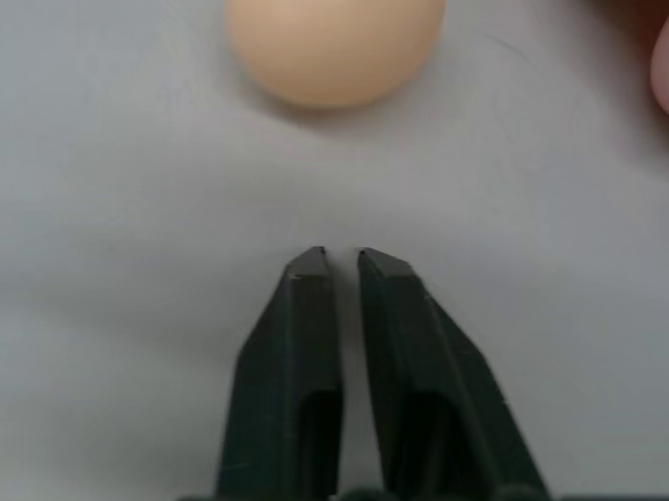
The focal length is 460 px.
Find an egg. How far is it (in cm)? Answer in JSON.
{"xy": [329, 34], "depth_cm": 7.6}
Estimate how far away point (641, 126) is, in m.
0.112
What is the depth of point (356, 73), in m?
0.084
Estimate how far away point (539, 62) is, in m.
0.111
